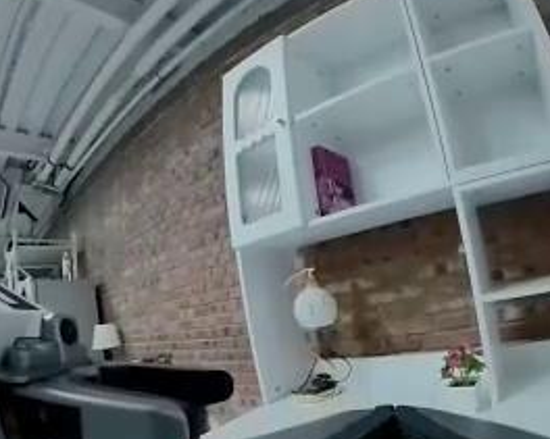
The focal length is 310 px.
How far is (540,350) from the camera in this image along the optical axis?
0.584m

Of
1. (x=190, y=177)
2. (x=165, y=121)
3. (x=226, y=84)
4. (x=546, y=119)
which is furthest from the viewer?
(x=165, y=121)

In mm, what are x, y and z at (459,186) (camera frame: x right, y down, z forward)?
(387, -82, 595)

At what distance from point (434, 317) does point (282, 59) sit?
0.987m

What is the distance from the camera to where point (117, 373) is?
0.225 metres

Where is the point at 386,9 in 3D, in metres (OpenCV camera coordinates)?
(0.296, -0.675, 0.868)

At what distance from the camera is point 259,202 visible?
3.350ft

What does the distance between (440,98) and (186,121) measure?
5.533 ft

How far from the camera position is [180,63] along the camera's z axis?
2057mm

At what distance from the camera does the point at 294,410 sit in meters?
0.858

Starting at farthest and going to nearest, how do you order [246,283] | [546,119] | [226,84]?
[226,84] > [246,283] > [546,119]

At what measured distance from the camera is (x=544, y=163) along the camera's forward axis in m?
0.472

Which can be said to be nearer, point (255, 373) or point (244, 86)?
point (244, 86)

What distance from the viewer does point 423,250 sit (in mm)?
945

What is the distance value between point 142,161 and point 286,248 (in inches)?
65.10

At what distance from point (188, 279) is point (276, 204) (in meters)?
1.096

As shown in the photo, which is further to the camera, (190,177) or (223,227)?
(190,177)

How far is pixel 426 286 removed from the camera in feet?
3.046

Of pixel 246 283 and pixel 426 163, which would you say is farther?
pixel 246 283

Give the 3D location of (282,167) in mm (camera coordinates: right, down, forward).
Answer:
(18, -152, 946)

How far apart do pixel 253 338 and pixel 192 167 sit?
1196mm

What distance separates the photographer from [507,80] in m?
0.696

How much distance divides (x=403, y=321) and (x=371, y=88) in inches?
29.75
